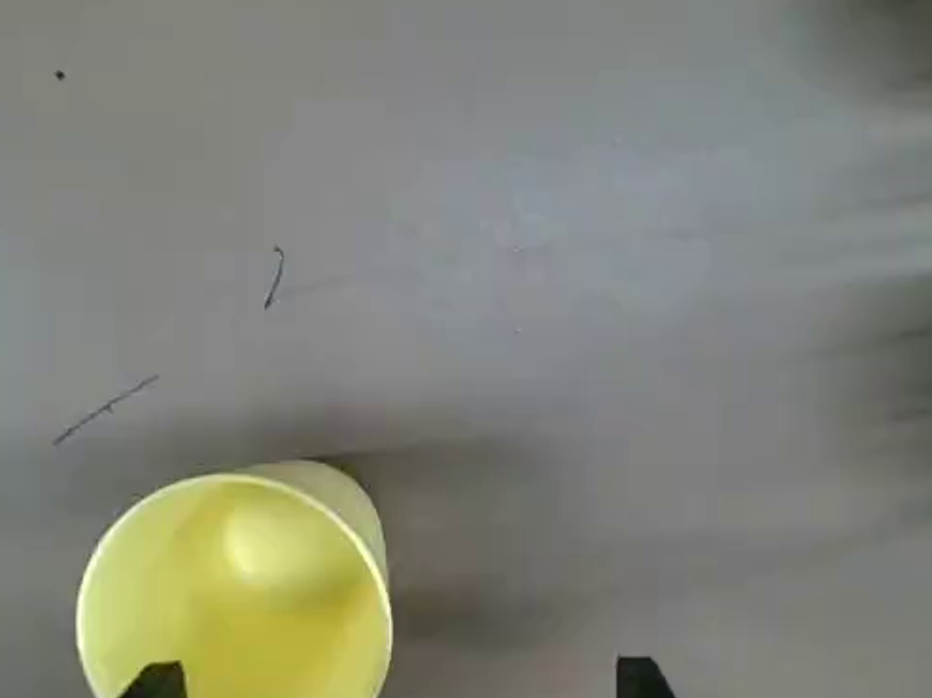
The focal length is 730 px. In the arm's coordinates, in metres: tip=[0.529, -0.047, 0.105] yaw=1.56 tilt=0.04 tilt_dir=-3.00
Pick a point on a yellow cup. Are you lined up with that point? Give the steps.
Yellow cup: at (235, 613)
Where the gripper would land: (427, 541)
Offset right in the image ≈ -0.063 m
Offset up in the image ≈ -0.019 m
Image right, in the arm's axes = (cos(yaw), sin(yaw)) = (cos(1.56), sin(1.56)) = (0.011, 1.000)
Image up, in the arm's axes = (-sin(yaw), cos(yaw)) = (-1.000, 0.011)
Move = offset right × image right + offset up × image up = -0.063 × (0.011, 1.000) + (-0.019) × (-1.000, 0.011) = (0.018, -0.063) m
Target = tip + move = (0.529, -0.047) + (0.018, -0.063) = (0.547, -0.110) m
Length of the move = √(0.018² + (-0.063)²) = 0.066 m
Lined up (within 0.02 m)? 0.066 ≥ 0.02, so no
